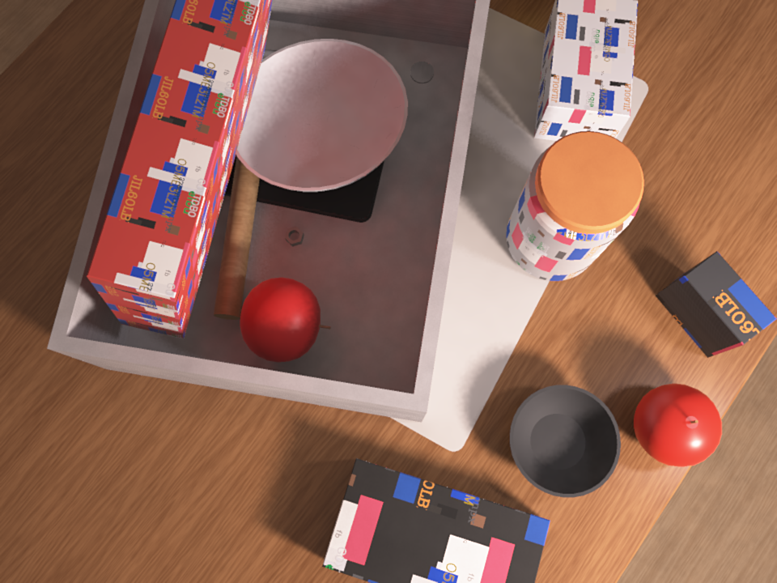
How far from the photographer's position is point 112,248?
44.0cm

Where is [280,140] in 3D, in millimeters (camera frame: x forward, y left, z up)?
(711, 106, 148)

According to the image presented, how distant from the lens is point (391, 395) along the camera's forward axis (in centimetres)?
55.4

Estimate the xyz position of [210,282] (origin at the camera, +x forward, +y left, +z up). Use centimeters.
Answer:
(69.8, 17.2, 0.8)

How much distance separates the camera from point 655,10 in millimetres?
767

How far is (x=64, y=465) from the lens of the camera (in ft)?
2.169

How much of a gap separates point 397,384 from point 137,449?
246mm

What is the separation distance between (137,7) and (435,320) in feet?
1.617

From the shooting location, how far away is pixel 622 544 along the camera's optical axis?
2.100ft

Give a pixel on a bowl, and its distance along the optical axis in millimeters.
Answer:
(565, 440), 658 millimeters

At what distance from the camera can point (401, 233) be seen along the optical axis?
0.708 m

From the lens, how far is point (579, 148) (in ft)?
1.864

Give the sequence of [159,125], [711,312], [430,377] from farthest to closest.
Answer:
[711,312], [430,377], [159,125]

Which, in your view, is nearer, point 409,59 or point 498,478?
point 498,478

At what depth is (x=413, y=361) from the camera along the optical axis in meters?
0.678

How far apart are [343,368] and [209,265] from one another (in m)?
0.166

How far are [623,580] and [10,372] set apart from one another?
1250 mm
